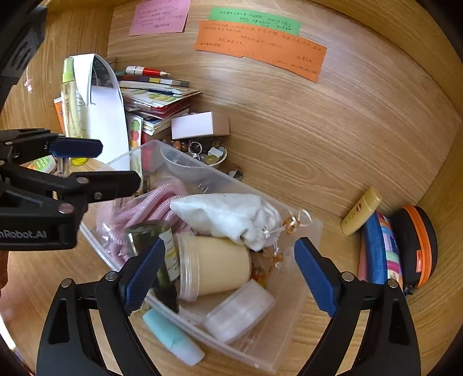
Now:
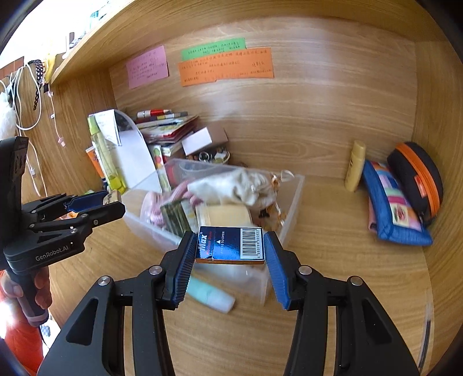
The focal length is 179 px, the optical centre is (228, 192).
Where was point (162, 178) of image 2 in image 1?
[134, 160]
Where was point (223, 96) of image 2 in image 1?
[243, 79]
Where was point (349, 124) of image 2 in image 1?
[371, 167]
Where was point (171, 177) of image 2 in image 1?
[145, 162]
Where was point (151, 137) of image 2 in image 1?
[134, 104]
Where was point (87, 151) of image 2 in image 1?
[55, 101]
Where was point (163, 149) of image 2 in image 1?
[146, 124]
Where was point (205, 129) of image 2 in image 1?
[209, 115]
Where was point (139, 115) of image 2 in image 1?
[128, 70]
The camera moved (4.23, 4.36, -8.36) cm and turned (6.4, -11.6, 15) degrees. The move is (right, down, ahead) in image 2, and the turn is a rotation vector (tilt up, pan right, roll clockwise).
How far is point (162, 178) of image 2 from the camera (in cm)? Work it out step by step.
Match in image 1: (134, 160)
Lens distortion: too large to triangulate
Depth by eye ≈ 33.7 cm
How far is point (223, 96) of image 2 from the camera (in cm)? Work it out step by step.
Match in image 1: (243, 79)
Lens distortion: too large to triangulate
Depth by eye ≈ 34.3 cm
